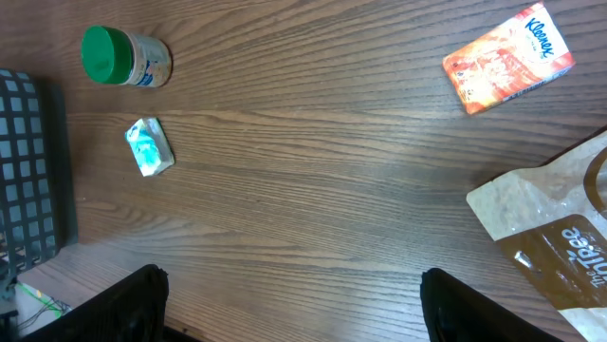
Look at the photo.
If the gripper moves right in the camera's view, relative to the crinkled brown paper pouch is it heading toward it or away from it? Answer in JSON.
=> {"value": "toward it"}
Sweeping left in the camera image, does the gripper travel away from or toward the crinkled brown paper pouch? Answer in JSON.
=> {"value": "away from"}
